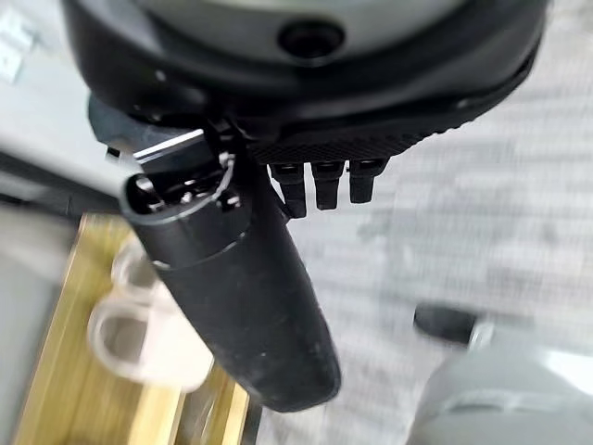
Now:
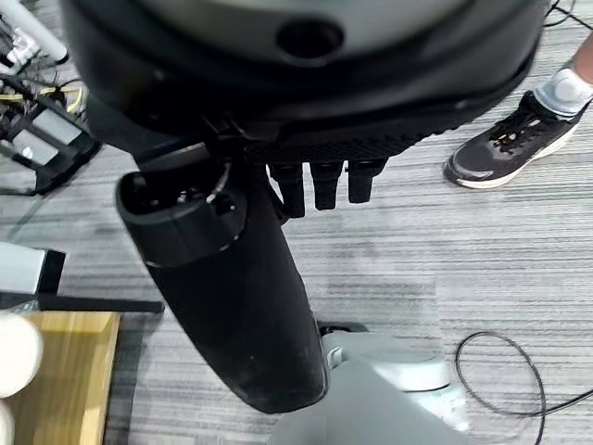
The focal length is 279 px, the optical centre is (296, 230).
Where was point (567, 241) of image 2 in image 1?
out of view
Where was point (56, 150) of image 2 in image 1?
hidden
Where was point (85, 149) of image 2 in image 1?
hidden
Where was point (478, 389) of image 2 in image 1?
out of view
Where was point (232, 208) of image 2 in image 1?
on the gripper
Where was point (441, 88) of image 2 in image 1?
on the gripper
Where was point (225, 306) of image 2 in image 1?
on the gripper
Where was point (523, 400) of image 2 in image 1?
out of view
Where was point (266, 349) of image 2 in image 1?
on the gripper
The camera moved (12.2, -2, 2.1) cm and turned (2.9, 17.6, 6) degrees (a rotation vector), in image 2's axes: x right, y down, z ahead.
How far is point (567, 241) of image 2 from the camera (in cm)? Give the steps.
Same point in image 1: out of view, so can't triangulate
Estimated depth ≈ 52.0 cm
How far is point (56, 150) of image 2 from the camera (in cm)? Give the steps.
Same point in image 1: hidden, so can't triangulate
Estimated depth ≈ 75.0 cm
